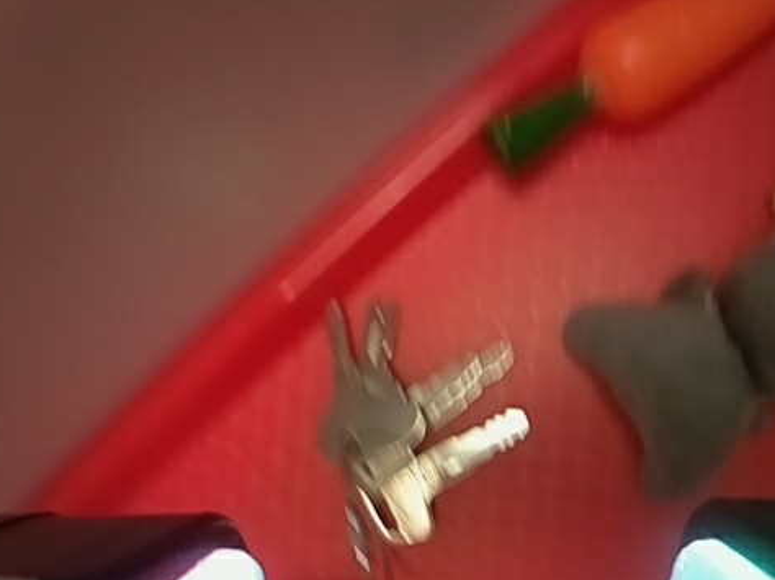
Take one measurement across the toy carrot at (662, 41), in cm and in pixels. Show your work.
Real size: about 2.6 cm
Edge pixels: (638, 3), (692, 87)
Size in pixels = sqrt((692 - 638)^2 + (87 - 3)^2) = 100 px
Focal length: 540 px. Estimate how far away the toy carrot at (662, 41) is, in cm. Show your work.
Depth = focal length * real size / size in pixels = 540 * 2.6 / 100 = 14.0 cm
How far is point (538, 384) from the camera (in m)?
0.159
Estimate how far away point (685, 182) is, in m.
0.154
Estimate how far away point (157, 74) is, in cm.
18.2
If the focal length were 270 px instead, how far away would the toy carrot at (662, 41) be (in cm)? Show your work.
Depth = focal length * real size / size in pixels = 270 * 2.6 / 100 = 7.0 cm
